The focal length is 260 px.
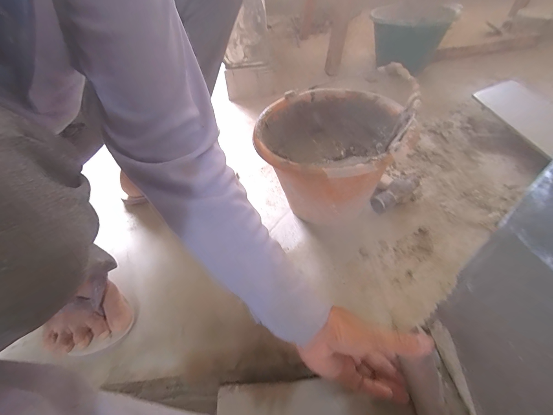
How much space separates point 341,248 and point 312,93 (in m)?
0.291

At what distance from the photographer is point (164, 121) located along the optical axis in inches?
8.64

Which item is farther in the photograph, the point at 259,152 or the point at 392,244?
the point at 392,244

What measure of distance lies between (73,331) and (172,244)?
18.1cm

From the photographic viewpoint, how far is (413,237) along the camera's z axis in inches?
17.94

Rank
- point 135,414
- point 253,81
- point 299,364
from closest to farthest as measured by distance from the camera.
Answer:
point 135,414, point 299,364, point 253,81

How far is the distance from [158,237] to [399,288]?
16.86 inches

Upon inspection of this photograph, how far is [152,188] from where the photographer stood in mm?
245

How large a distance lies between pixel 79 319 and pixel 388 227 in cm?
51.5

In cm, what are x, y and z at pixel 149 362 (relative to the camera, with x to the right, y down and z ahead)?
(-17.1, 20.9, 34.5)

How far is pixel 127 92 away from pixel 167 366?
0.337m

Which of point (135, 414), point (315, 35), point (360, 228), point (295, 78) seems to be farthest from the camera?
point (315, 35)

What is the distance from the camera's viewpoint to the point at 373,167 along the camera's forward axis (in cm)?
33.1

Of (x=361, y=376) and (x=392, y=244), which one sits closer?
(x=361, y=376)

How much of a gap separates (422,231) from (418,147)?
252 mm

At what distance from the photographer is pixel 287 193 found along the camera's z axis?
1.530 feet

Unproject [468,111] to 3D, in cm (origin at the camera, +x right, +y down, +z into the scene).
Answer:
(54.4, -27.3, 72.7)

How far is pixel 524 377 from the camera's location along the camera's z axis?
14.9 cm

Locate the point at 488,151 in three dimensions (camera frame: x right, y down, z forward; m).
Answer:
(0.501, -0.132, 0.607)

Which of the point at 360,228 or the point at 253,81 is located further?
the point at 253,81

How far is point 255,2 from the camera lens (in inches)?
26.32

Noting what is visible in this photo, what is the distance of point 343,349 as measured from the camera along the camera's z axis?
10.40 inches

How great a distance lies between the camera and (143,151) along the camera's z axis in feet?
0.742
